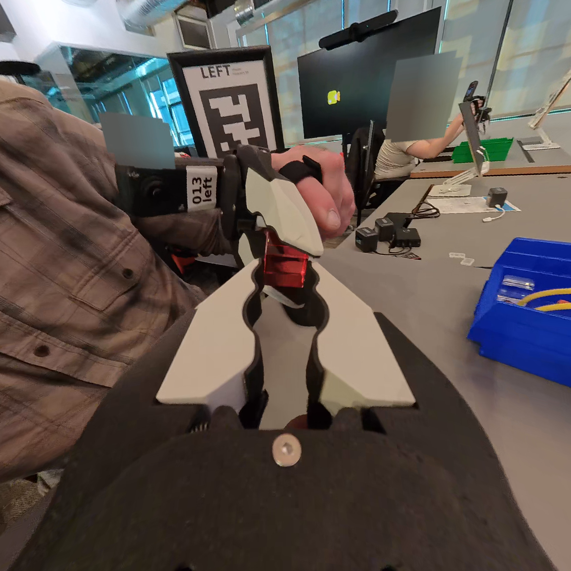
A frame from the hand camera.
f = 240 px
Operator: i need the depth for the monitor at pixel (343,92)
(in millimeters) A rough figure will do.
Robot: approximately 3171 millimetres
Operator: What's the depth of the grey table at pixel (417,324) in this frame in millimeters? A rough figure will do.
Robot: approximately 406 millimetres
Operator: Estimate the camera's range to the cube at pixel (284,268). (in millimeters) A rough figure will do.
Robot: approximately 139 millimetres
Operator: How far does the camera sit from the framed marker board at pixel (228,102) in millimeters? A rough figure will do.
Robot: approximately 609 millimetres
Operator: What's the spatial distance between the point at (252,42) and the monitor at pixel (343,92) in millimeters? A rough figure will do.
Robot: approximately 2890 millimetres
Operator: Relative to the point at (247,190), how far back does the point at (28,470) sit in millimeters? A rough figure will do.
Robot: approximately 60 millimetres
